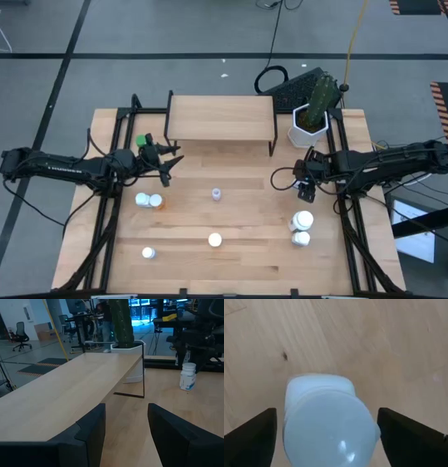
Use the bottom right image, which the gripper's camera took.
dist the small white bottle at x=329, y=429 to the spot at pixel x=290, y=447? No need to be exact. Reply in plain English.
From the small white bottle at x=329, y=429 to the spot at pixel x=290, y=447 it is 17 mm.
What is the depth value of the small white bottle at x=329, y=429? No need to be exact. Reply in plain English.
The distance from the camera to the small white bottle at x=329, y=429 is 85 mm.
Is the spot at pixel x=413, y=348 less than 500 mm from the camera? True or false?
True
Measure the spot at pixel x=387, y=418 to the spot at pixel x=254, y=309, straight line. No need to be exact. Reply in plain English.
The estimated distance from the spot at pixel x=254, y=309 to the spot at pixel x=387, y=418 is 125 mm.
